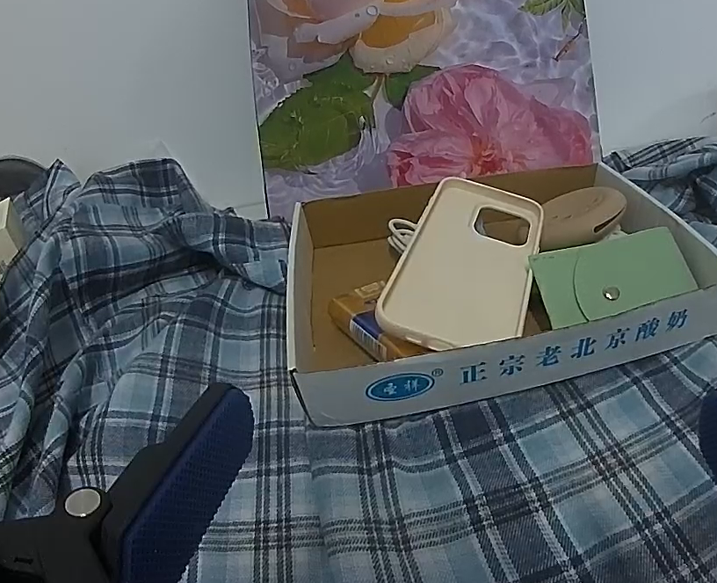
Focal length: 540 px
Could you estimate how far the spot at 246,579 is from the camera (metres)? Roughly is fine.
The spot at 246,579 sits about 0.20 metres away.
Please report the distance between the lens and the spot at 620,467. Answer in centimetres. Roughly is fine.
Somewhere near 20 centimetres.
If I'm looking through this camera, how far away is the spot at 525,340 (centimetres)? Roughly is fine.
It's roughly 23 centimetres from the lens.
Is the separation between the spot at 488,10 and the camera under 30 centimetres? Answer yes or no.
no
